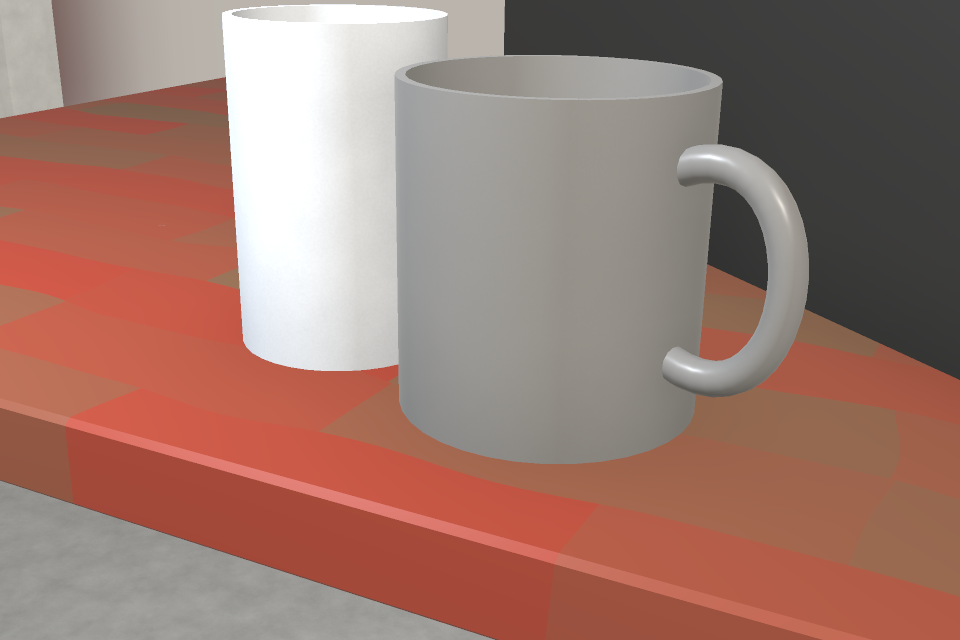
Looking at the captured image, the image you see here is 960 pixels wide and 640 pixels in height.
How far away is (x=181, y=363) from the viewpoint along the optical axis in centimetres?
36.9

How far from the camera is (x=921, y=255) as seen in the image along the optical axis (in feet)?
1.218

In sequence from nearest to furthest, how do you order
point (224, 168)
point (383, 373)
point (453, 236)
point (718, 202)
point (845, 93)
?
point (453, 236)
point (383, 373)
point (845, 93)
point (718, 202)
point (224, 168)

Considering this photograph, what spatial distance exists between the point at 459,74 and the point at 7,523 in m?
2.007

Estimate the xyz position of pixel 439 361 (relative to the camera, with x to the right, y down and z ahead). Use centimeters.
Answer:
(-1.1, 1.2, 30.8)

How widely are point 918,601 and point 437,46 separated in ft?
0.697

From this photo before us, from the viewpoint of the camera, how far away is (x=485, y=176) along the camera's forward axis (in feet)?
0.923

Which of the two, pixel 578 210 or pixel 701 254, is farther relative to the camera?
pixel 701 254

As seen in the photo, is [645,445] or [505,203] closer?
[505,203]

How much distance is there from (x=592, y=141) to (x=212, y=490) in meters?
0.141

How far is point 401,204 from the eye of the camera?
1.021 feet

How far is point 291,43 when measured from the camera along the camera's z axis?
0.329m

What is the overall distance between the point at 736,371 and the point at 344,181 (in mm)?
133

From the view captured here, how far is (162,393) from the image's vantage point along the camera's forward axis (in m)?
0.346

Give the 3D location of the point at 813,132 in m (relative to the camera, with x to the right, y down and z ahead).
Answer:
(0.123, -0.069, 0.410)

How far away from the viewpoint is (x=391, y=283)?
14.14 inches

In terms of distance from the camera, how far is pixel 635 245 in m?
0.287
